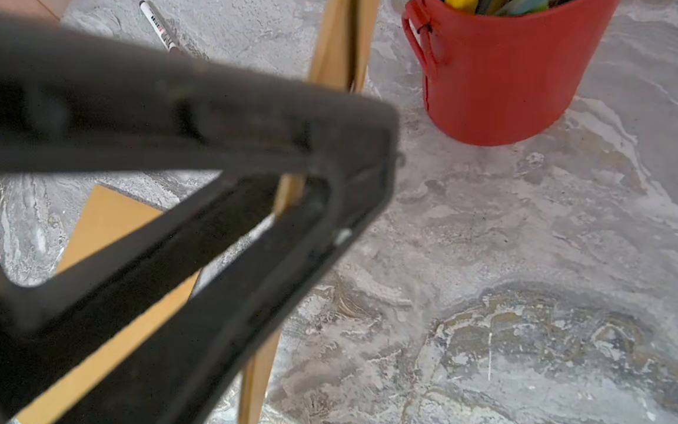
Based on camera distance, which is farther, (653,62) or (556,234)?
(653,62)

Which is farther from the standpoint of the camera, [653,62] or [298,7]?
[298,7]

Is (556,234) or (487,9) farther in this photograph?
(556,234)

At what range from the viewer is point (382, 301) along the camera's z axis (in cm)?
28.9

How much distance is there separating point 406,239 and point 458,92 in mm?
95

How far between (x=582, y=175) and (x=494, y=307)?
93 millimetres

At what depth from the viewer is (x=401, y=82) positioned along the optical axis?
0.341 meters

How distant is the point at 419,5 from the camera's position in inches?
8.87

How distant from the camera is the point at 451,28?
0.217 m

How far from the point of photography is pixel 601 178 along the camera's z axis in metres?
0.288

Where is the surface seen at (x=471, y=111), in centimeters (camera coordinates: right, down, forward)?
(7.7, -5.7, 27.7)

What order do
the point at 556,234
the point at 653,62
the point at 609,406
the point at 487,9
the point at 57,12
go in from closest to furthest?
the point at 487,9, the point at 609,406, the point at 556,234, the point at 653,62, the point at 57,12

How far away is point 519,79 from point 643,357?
0.154 m

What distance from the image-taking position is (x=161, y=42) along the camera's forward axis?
431mm

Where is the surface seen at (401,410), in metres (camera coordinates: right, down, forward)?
(0.037, 0.119, 0.265)

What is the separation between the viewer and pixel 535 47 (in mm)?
222

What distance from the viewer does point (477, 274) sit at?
0.931 feet

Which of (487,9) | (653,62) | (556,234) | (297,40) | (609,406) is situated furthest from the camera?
(297,40)

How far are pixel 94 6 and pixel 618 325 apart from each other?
2.039 feet

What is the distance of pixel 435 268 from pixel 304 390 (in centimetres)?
12.1

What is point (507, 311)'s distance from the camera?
0.896ft

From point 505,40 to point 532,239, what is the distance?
0.122 meters

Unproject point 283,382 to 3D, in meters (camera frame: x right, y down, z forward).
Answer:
(-0.041, 0.117, 0.284)
